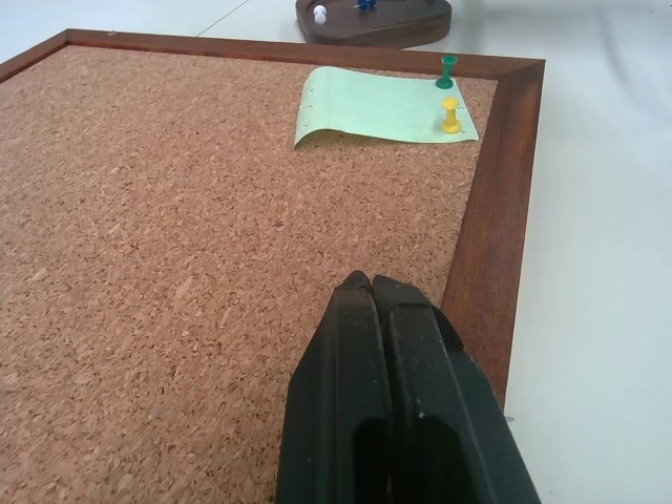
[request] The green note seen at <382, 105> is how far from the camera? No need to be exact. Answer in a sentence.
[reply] The green note seen at <382, 105> appears at a camera distance of 172 millimeters.
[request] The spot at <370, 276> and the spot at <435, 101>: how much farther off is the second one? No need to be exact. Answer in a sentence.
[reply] With the spot at <370, 276> set to zero depth, the spot at <435, 101> sits at 58 millimeters.
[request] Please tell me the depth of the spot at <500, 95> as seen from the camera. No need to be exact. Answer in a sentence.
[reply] The estimated depth of the spot at <500, 95> from the camera is 170 millimeters.
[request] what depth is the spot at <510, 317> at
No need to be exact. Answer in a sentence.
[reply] In this image, the depth of the spot at <510, 317> is roughly 101 millimeters.
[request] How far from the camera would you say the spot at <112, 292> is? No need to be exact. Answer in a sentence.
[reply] The spot at <112, 292> appears at a camera distance of 118 millimeters.
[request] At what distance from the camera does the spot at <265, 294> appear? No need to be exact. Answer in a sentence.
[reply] The spot at <265, 294> sits 113 millimeters from the camera.
